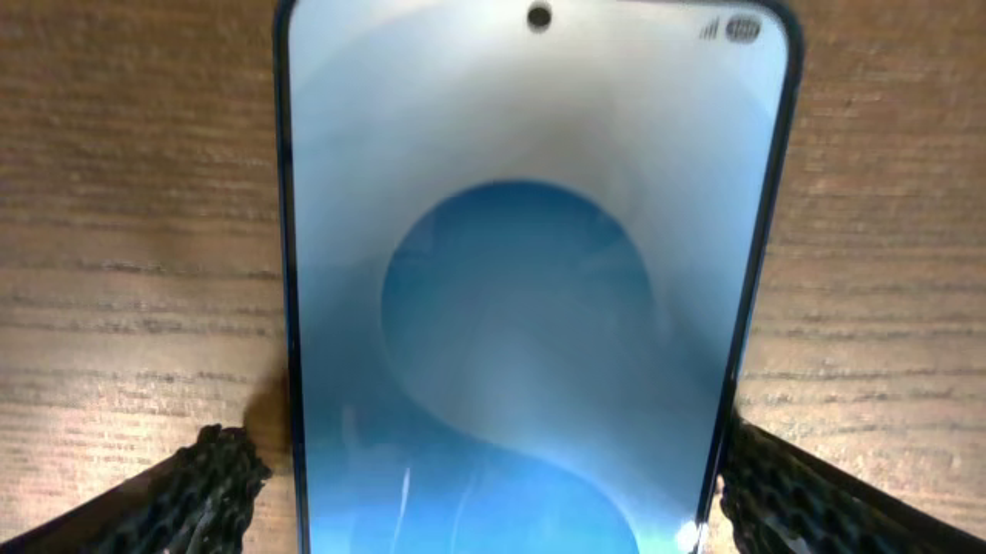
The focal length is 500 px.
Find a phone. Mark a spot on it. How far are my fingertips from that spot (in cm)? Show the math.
Where the fingertips would meet: pixel (488, 454), depth ≈ 9.5 cm
Phone: pixel (532, 145), depth ≈ 8.0 cm
Forward = object depth − fingertip depth = 8.0 − 9.5 = -1.5 cm
Right of the fingertips ≈ 0.7 cm
Down from the fingertips ≈ -5.5 cm
Total distance = √(forward² + right² + down²) = √((-1.5)² + 0.7² + (-5.5)²) = 5.7 cm
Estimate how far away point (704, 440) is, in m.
0.094
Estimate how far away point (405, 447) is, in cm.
9.4
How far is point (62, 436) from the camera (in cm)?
10.0
